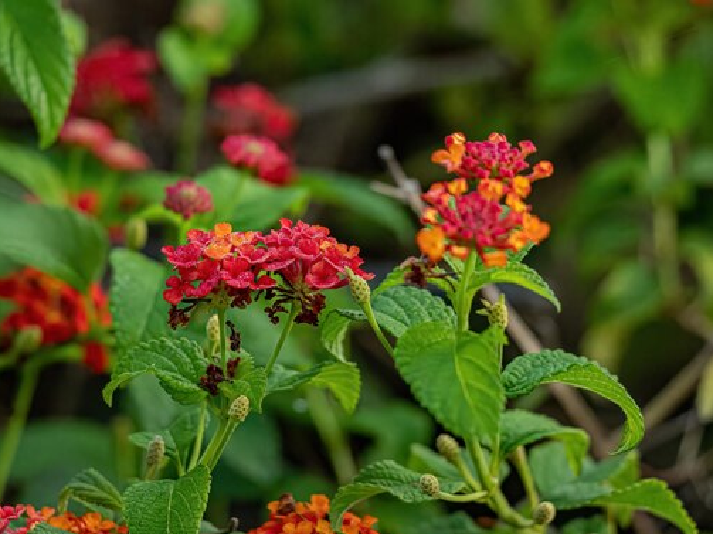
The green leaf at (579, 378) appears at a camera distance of 45.7 centimeters.
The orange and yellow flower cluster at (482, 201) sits 43.4 centimeters from the camera.
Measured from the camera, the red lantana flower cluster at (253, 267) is 45.3 centimeters away.
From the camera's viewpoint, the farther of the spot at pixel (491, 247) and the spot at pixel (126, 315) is the spot at pixel (126, 315).
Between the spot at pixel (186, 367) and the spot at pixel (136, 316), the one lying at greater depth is the spot at pixel (136, 316).
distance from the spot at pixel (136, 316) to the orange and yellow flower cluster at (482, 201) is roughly 14.7 centimeters
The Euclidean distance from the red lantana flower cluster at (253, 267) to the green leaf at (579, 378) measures 9.4 centimeters.
